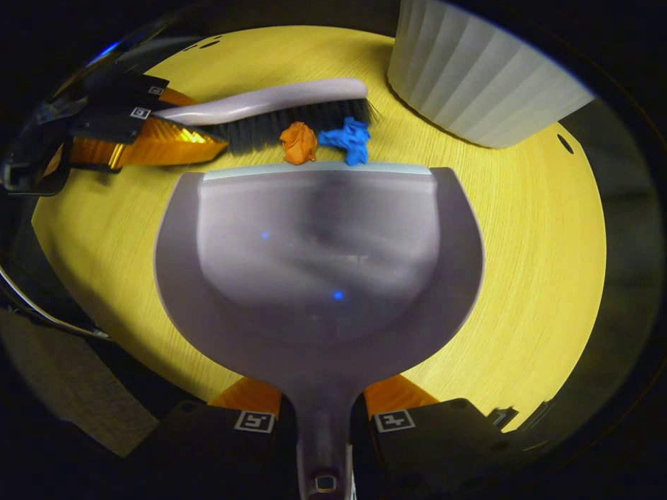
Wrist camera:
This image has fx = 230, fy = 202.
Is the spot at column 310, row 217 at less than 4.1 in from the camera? No.
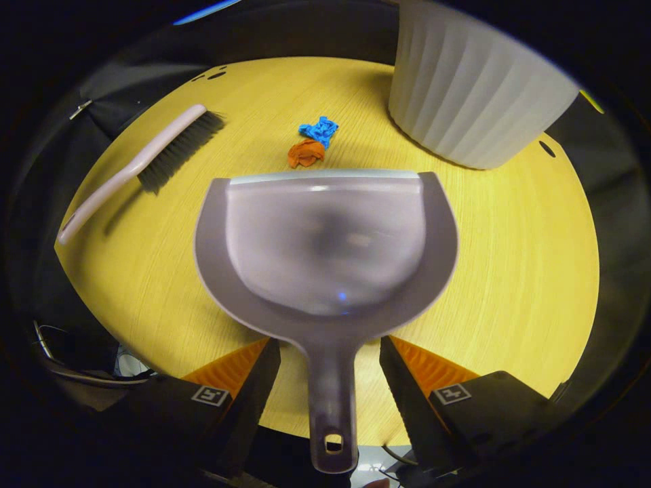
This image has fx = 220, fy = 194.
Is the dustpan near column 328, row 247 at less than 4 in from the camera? No.
